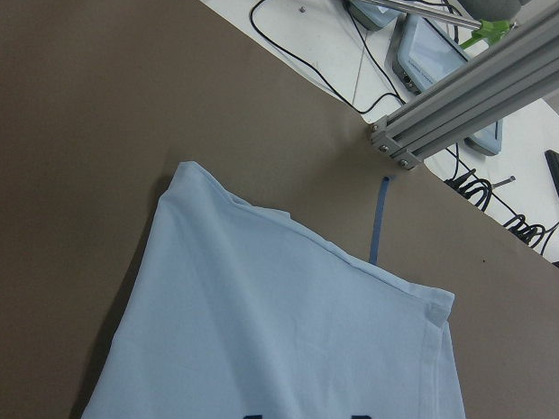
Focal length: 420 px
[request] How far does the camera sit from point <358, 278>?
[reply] Roughly 15.9 inches.
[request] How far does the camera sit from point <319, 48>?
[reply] Roughly 26.8 inches.
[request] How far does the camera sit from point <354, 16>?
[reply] Roughly 30.0 inches.
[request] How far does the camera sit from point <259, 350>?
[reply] Roughly 12.6 inches.
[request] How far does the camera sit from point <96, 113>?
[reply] Roughly 12.4 inches.
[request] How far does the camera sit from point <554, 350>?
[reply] Roughly 22.3 inches.
